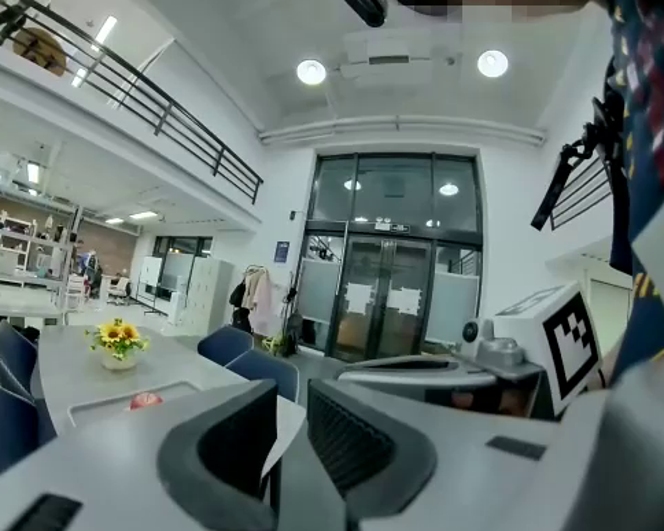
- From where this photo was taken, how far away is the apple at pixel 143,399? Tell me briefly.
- The range from the camera to the apple at pixel 143,399 is 0.28 m.
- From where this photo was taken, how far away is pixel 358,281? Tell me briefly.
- The range from the camera to pixel 358,281 is 3.96 m.
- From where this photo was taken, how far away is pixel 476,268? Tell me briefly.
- The range from the camera to pixel 476,268 is 3.61 m.
